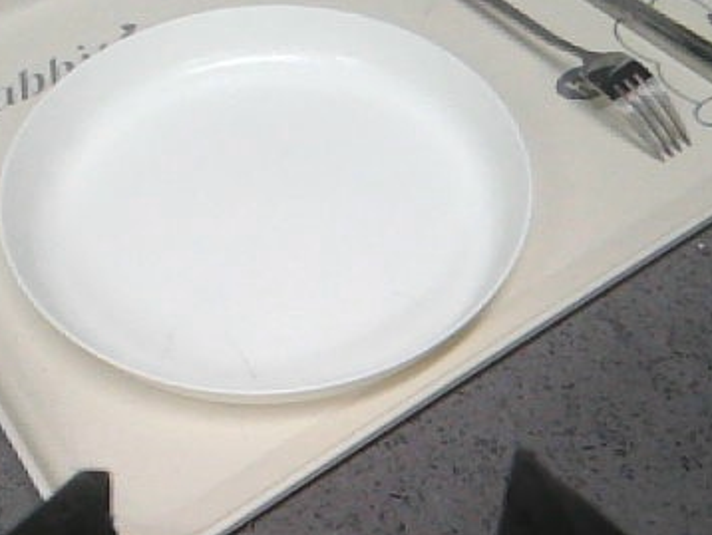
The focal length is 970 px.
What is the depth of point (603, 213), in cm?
35.2
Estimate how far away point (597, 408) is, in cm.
30.6
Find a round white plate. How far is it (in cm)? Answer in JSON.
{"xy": [261, 203], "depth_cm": 35.3}
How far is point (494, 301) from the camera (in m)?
0.328
